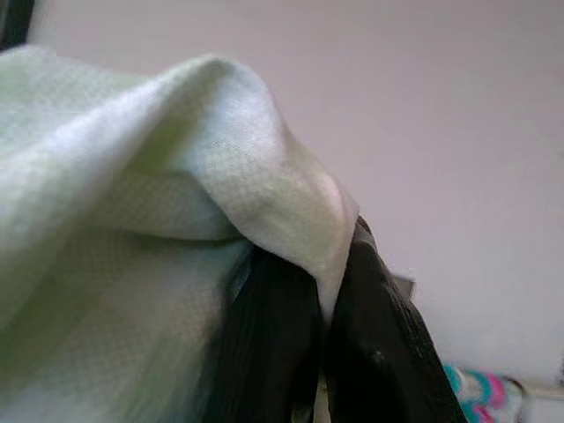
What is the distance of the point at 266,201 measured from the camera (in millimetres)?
59

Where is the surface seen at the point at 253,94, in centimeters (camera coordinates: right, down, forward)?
(-0.5, -1.9, 6.2)

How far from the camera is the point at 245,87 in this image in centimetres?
6.2

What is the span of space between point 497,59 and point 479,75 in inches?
2.29

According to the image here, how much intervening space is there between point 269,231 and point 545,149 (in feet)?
3.340

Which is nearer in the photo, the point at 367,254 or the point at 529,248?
the point at 367,254

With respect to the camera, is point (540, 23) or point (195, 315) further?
point (540, 23)

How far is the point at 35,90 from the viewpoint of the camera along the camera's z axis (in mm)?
61

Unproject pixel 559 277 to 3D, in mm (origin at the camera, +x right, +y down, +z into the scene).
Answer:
(657, 166, 839)

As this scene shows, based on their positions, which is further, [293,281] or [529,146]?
[529,146]

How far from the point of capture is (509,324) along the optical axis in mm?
834

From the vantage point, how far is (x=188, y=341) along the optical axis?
0.211 ft

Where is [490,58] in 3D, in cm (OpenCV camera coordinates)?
(50.2, -35.5, 85.2)

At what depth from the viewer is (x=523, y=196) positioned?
0.845 metres

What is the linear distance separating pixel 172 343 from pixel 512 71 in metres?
1.034

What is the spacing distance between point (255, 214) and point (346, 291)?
0.020 m

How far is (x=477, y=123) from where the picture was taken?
0.847m

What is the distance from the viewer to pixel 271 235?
0.061m

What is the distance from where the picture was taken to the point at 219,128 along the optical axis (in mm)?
60

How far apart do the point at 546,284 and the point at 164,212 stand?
3.367 feet

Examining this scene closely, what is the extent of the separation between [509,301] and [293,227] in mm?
971
